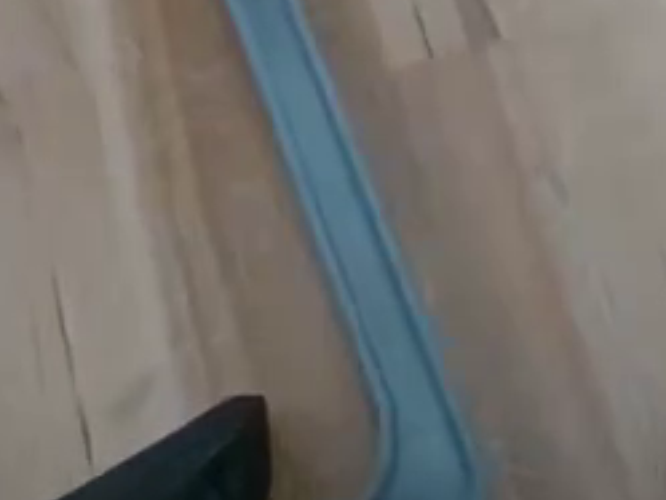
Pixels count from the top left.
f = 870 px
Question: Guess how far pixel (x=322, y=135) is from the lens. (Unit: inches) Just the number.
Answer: 5.0

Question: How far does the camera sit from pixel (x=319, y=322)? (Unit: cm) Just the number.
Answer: 11.8

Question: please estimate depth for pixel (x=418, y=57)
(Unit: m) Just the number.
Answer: 0.131

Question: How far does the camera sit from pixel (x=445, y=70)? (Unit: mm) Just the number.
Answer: 130

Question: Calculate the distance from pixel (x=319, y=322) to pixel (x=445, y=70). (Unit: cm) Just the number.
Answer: 4.3

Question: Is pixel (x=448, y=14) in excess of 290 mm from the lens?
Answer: nope

